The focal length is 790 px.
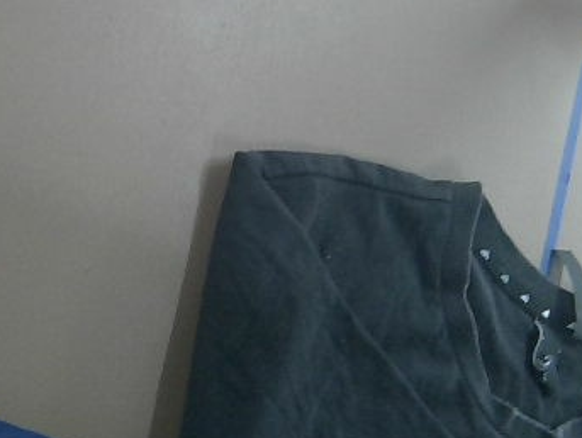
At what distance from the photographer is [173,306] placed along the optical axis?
309 mm

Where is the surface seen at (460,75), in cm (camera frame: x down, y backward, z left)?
(-7.8, -43.5, -9.1)

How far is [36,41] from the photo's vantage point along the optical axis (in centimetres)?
28.1

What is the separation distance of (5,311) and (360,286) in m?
0.168

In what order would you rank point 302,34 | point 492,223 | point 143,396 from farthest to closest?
point 492,223 > point 302,34 > point 143,396

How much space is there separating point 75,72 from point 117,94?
19 mm

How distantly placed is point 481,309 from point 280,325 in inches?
5.32

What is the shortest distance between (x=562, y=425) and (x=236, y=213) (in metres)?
0.252

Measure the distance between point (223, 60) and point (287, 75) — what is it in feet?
0.116

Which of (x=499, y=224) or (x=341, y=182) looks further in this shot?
(x=499, y=224)

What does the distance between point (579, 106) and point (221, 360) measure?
1.015 ft

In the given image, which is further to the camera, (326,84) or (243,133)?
(326,84)

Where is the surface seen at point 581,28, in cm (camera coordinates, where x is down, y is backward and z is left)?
(-12.1, -51.5, -18.3)

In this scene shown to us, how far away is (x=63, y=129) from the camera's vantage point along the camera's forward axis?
0.285 meters

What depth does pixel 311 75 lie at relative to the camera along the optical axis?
365 mm

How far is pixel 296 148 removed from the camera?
0.356m

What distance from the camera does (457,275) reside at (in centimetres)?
40.8

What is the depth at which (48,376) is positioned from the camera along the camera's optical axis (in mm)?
273

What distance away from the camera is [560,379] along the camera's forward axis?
46.2 centimetres

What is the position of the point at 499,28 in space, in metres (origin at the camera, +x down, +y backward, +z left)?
(-0.109, -0.461, -0.119)

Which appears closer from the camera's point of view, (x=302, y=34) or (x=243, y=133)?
(x=243, y=133)

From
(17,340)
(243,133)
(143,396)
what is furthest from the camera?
(243,133)

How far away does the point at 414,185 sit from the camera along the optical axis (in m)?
0.396
